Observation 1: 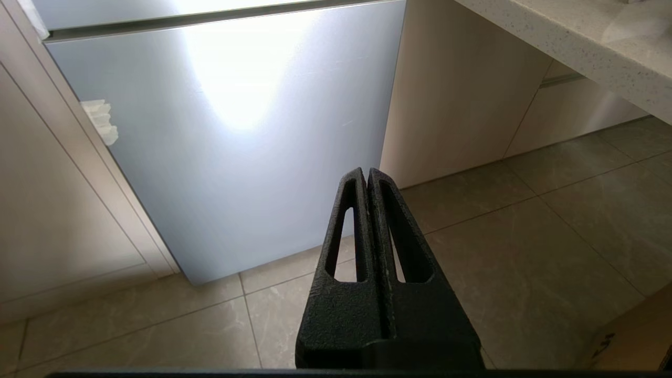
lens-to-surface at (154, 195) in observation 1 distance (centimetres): 77.3
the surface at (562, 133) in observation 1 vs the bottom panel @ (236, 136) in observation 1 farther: surface at (562, 133) in observation 1
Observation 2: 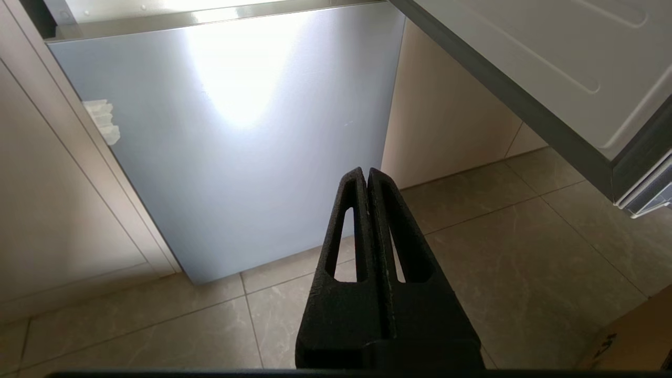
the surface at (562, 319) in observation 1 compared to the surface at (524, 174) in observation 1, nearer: surface at (562, 319) in observation 1
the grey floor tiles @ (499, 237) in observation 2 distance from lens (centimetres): 128.1
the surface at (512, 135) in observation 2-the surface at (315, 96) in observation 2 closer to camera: surface at (315, 96) in observation 2
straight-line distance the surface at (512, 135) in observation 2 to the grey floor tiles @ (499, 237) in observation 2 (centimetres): 39.1
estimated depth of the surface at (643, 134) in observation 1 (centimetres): 174.6
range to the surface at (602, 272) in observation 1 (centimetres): 123.2
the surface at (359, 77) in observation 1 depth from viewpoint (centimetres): 77.0
